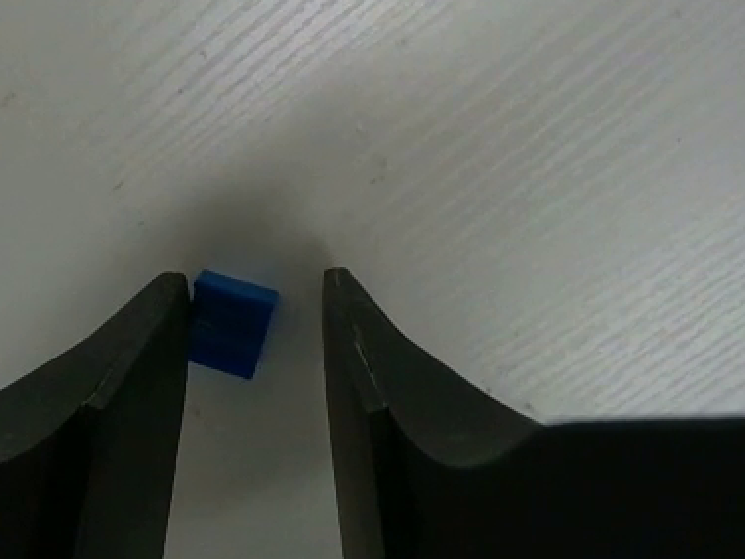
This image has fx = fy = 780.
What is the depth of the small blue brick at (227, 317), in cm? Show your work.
Actual size ≈ 1.8 cm
Edge pixels: (212, 368), (239, 282)
Apparent size = √((239 - 212)² + (368 - 282)²) = 90 px
Depth = focal length · actual size / apparent size = 780 · 1.8 / 90 = 15.6 cm
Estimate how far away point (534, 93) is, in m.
0.148
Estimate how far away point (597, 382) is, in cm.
15.3
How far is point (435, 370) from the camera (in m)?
0.094
